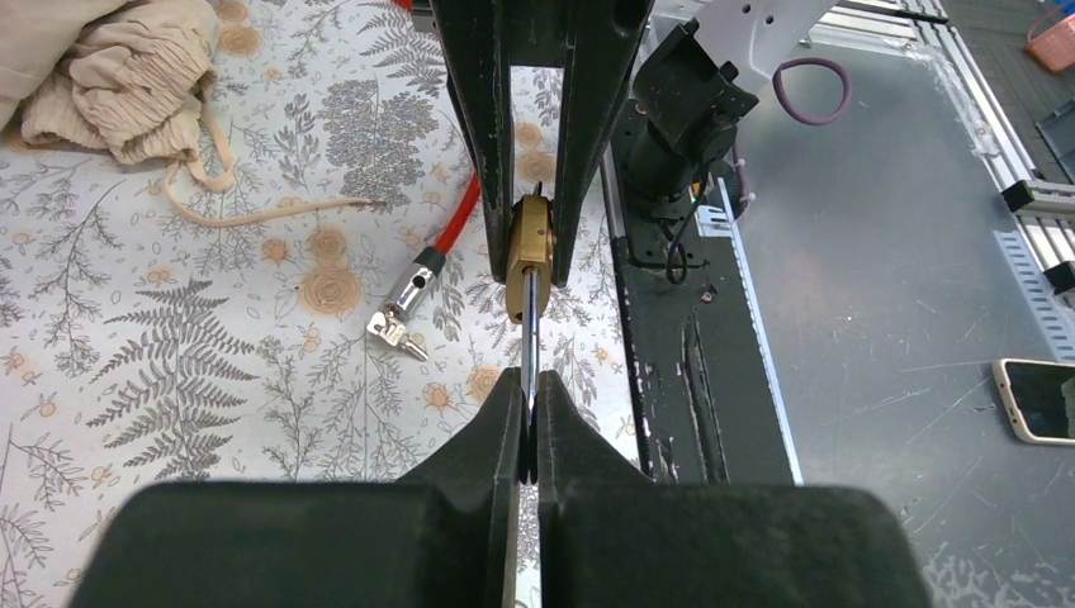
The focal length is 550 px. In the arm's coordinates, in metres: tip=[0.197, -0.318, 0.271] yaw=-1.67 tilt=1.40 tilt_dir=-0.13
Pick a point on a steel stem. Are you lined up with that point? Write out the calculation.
Steel stem: at (530, 332)
Where the gripper would land if lowered vertically: (532, 378)
Offset right in the image: about -0.003 m
Offset up in the image: about 0.007 m
Image right, in the arm's axes = (cos(yaw), sin(yaw)) = (cos(-1.67), sin(-1.67)) = (-0.099, -0.995)
Image up, in the arm's axes = (-sin(yaw), cos(yaw)) = (0.995, -0.099)
Move = offset right * image right + offset up * image up = -0.003 * (-0.099, -0.995) + 0.007 * (0.995, -0.099) = (0.007, 0.002) m
Goal = tip + move = (0.197, -0.318) + (0.007, 0.002) = (0.204, -0.316) m
Length of the move = sqrt(0.007^2 + 0.002^2) = 0.007 m
Lined up (within 0.02 m)? 0.007 < 0.02, so yes
